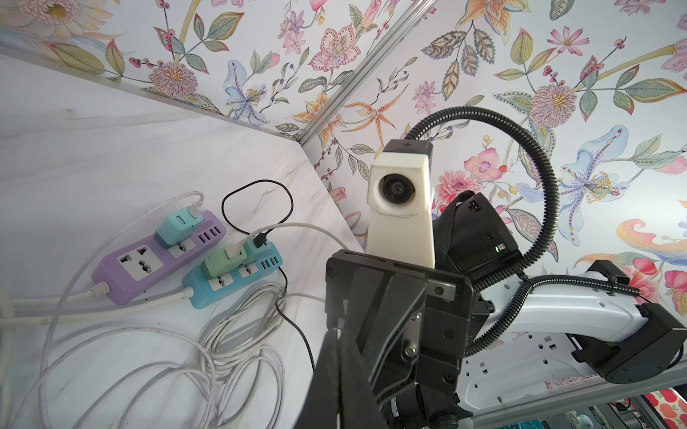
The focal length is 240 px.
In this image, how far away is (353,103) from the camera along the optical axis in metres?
0.860

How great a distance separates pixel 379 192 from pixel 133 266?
30.1 centimetres

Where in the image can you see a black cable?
[258,181]

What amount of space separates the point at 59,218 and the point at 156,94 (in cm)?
34.8

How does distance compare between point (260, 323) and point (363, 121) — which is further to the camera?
point (363, 121)

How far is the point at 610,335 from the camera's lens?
0.263 metres

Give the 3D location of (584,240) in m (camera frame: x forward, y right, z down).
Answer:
(0.586, 0.595, 0.072)

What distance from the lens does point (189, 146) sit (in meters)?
0.487

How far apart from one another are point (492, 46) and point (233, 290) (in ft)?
2.755

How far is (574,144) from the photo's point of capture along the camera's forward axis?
58.8 centimetres

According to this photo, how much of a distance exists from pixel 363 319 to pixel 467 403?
40.1 centimetres

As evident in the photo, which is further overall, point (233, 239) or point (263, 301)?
point (233, 239)

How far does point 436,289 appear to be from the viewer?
0.154 m

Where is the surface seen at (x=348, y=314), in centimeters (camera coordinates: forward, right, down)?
(13.6, 0.5, 5.6)

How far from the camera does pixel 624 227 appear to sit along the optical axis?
55.1 centimetres

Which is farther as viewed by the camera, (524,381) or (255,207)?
(255,207)

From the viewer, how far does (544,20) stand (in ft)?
1.978

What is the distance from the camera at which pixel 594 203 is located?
57.5 centimetres
